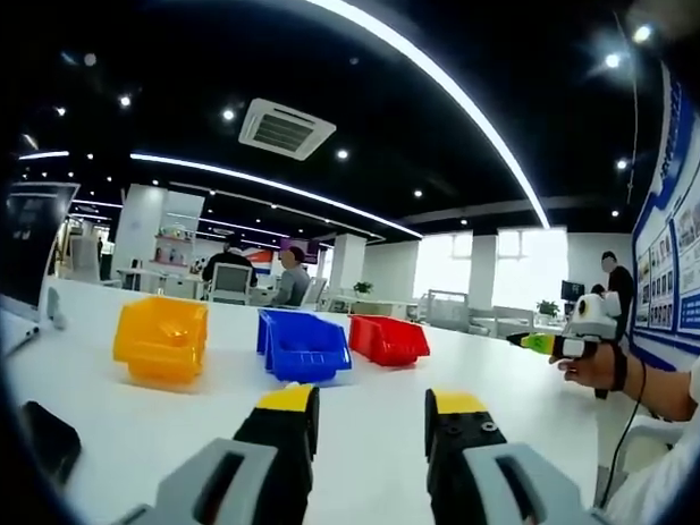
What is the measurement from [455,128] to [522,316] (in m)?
2.158

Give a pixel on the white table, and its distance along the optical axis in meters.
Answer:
[370, 384], 0.320 meters

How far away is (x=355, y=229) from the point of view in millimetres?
5898

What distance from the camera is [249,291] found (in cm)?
256.5

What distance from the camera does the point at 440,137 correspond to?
250.1 centimetres

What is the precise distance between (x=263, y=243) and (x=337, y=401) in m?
5.882

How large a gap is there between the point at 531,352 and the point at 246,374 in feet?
2.583

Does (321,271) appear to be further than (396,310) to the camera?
Yes

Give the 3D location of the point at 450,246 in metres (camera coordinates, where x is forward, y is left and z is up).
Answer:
(5.187, -2.320, 0.391)

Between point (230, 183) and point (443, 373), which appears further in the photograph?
point (230, 183)

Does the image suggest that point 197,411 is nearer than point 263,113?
Yes

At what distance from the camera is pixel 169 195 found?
3.154 metres

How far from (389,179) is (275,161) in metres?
1.888

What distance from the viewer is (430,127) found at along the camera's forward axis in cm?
236.3

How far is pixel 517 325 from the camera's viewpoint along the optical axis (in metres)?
1.645

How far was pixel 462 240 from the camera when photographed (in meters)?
5.011

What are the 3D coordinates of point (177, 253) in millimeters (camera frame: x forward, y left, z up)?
(3087, 2743, 199)

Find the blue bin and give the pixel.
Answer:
(301, 346)

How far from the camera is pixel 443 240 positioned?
17.662ft

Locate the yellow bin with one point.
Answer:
(161, 340)

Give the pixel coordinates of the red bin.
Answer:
[387, 340]
